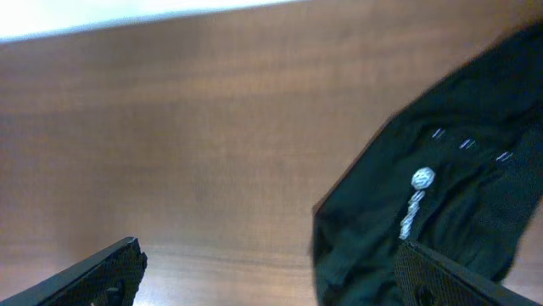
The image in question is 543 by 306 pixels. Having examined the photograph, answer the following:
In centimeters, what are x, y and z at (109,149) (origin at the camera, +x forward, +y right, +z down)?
(47.2, -27.6, -0.5)

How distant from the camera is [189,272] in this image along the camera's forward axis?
1.395 ft

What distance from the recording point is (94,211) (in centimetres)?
46.8

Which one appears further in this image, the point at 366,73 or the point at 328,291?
the point at 366,73

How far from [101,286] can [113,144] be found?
0.460 m

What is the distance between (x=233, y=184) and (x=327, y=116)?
17.4cm

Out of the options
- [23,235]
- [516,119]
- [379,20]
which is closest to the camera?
[516,119]

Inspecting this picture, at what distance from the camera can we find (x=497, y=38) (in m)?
0.369

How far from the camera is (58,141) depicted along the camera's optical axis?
1.622 ft

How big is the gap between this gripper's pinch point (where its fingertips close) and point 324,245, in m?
0.302

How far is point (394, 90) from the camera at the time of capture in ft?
1.277

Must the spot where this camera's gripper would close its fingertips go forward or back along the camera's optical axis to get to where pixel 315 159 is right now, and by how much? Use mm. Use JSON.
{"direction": "forward", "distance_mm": 308}

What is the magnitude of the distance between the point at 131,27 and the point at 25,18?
18.0 cm

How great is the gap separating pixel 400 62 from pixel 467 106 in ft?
0.341

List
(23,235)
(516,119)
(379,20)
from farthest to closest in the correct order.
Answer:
(23,235) → (379,20) → (516,119)

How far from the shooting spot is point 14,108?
0.521m

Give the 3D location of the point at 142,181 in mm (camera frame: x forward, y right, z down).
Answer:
(454, -209, 48)

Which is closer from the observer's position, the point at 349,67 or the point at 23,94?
the point at 349,67

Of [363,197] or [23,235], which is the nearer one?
[363,197]

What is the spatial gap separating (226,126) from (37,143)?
368mm

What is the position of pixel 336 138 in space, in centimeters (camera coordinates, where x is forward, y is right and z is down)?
(39.9, 9.7, -2.0)

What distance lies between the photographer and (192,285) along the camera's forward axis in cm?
42.3

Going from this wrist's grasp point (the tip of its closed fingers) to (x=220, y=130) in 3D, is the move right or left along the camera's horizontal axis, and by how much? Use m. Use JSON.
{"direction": "left", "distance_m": 0.077}

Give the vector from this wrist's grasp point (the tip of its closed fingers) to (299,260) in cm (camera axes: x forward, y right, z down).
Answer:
(30.0, 4.4, 12.0)

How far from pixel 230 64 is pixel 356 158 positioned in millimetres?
244

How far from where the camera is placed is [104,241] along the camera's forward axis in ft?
1.506

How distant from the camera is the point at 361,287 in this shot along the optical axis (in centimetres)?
35.5
